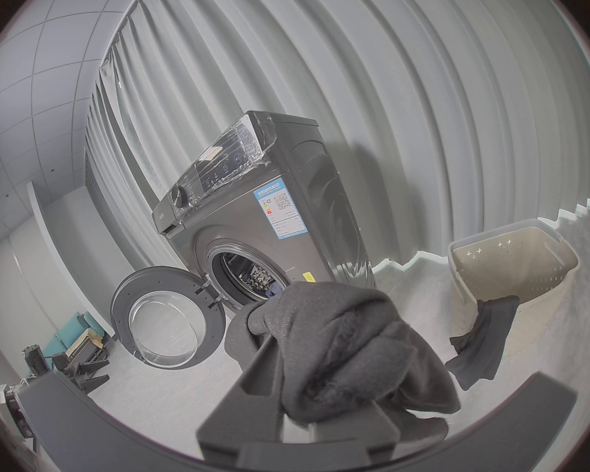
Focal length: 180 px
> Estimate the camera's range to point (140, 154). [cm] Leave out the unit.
109.3
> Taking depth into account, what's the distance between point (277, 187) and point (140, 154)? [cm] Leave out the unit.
161.6
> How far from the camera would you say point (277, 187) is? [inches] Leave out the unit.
11.9
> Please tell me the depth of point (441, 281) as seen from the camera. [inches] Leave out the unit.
26.8
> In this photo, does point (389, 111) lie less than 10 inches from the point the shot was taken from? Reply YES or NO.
NO.
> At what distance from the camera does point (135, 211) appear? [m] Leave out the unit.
1.407
